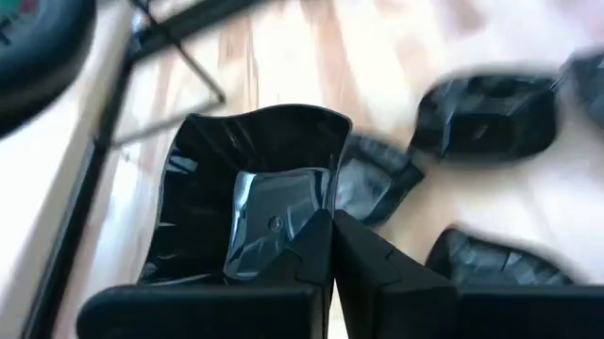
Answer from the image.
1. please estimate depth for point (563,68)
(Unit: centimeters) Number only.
23.7
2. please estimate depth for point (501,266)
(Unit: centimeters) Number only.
17.9
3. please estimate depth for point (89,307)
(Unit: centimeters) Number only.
3.6
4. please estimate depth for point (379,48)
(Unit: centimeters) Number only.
32.4
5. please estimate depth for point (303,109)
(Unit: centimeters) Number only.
13.8
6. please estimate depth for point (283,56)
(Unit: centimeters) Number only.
38.1
